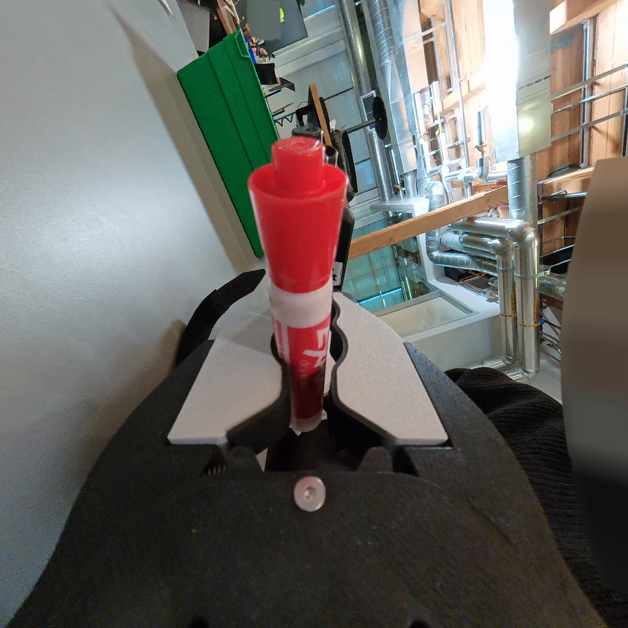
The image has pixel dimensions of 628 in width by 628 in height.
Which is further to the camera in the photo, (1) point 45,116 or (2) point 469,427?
(1) point 45,116

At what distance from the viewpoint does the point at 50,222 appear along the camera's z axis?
11.4 cm

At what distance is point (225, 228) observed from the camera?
0.349 m

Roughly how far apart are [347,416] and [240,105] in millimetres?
448

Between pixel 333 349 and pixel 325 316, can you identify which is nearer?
pixel 325 316

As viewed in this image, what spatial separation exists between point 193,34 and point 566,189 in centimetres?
351.3

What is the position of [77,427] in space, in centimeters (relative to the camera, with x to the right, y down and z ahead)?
(-8.8, 4.2, 9.8)

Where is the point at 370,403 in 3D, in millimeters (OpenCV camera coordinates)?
(16, 24, 72)

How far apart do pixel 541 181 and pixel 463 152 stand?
4.009ft

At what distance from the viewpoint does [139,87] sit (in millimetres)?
241

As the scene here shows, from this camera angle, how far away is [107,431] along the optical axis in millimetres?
108

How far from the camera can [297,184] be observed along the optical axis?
5.2cm

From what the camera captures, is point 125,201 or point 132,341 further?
point 125,201

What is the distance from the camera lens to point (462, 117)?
3324mm

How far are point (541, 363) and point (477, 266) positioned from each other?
1315mm

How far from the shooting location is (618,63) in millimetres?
2044

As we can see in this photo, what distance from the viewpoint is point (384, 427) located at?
2.59 inches

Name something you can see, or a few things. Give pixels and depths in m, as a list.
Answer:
- table (85,203): 0.136 m
